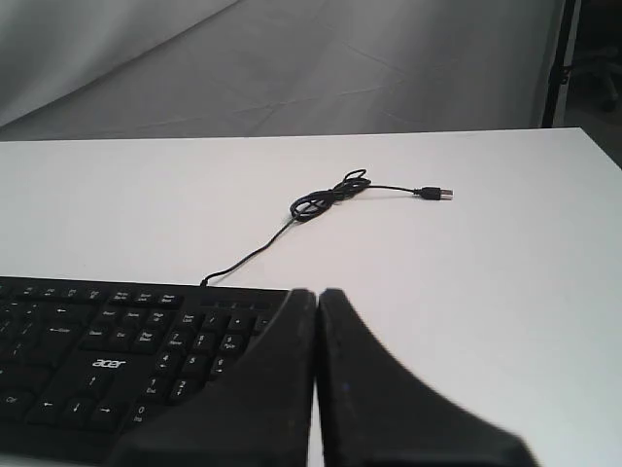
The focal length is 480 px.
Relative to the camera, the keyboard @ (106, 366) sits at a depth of 0.32 m.
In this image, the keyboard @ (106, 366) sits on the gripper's left.
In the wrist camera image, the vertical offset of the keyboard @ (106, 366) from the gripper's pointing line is 0.14 m down.
